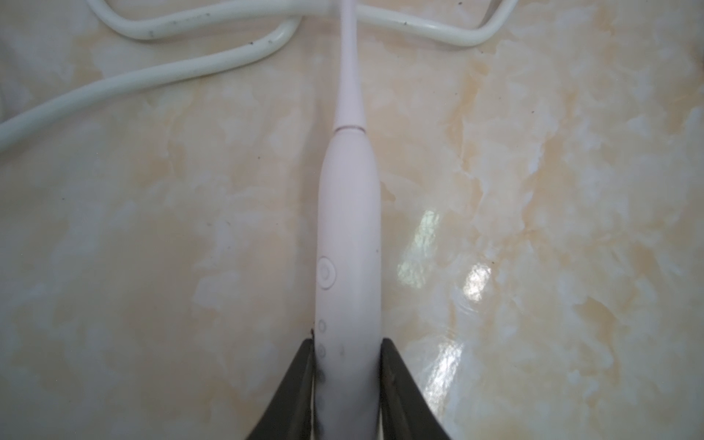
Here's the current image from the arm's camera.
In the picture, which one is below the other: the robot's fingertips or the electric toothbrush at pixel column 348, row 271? The robot's fingertips
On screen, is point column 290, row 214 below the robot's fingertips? No
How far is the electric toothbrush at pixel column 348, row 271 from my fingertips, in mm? Roughly 38 millimeters
